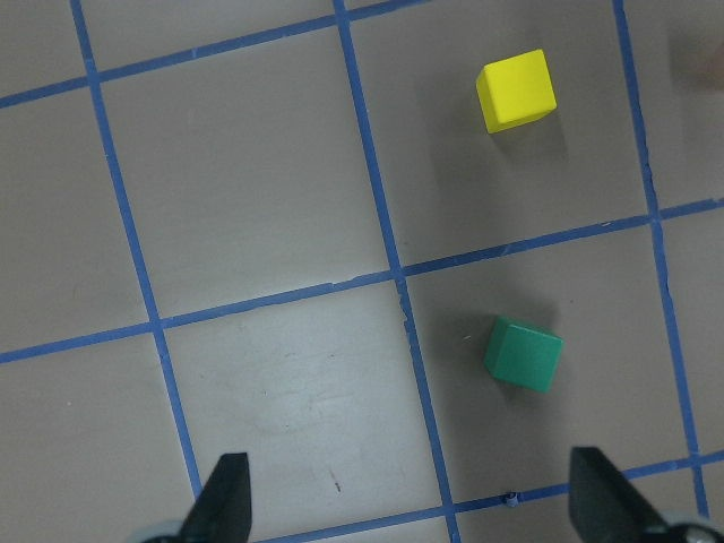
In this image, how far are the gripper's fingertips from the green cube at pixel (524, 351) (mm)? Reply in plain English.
The straight-line distance between the gripper tips and the green cube at pixel (524, 351) is 318 millimetres.
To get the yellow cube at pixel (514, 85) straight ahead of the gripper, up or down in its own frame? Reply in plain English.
For pointing at the yellow cube at pixel (514, 85), the required vertical shift in the gripper's own frame is up.
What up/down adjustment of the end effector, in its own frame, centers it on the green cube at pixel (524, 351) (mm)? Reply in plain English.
The TCP, moving up or down in the gripper's own frame to center on the green cube at pixel (524, 351), needs to go 41 millimetres down.
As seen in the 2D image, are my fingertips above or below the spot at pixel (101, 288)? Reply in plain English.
The fingertips appear below the spot at pixel (101, 288) in the 2D image.
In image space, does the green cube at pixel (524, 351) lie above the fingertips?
Yes.
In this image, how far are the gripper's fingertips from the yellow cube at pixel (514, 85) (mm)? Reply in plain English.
The straight-line distance between the gripper tips and the yellow cube at pixel (514, 85) is 358 millimetres.
